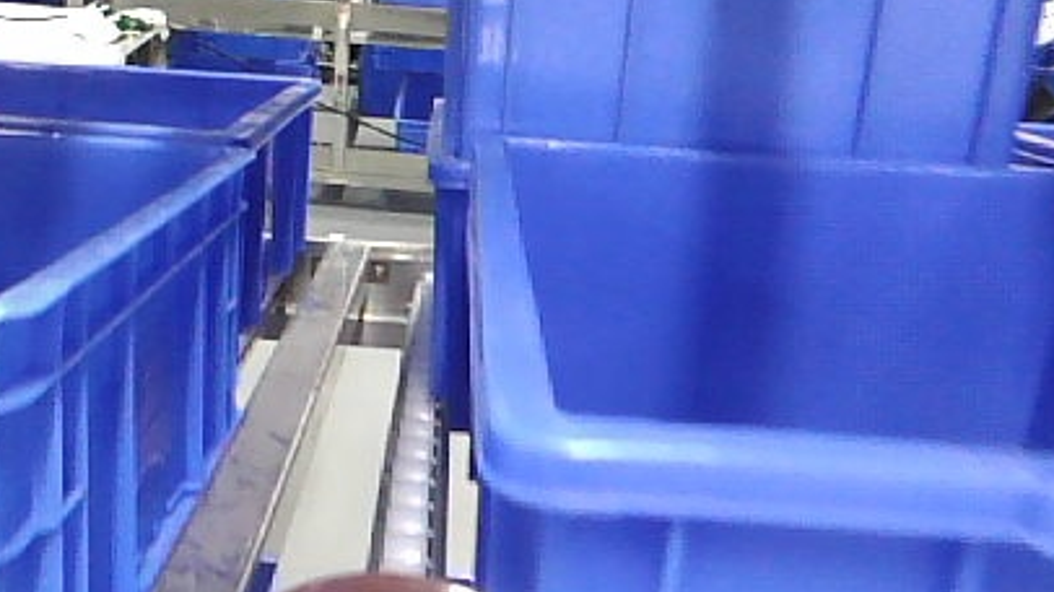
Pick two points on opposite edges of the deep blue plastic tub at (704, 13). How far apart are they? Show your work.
Real size: about 30.3 cm
Edge pixels: (450, 9), (1037, 20)
Size in the image = sqrt((1037 - 450)^2 + (20 - 9)^2) = 587 px
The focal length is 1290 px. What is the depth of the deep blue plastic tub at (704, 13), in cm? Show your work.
Depth = focal length * real size / size in the image = 1290 * 30.3 / 587 = 66.6 cm
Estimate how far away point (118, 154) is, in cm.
71.8
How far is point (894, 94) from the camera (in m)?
0.69
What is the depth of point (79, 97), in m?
1.09
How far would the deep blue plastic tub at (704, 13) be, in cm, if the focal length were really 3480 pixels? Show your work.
Depth = focal length * real size / size in the image = 3480 * 30.3 / 587 = 179.6 cm
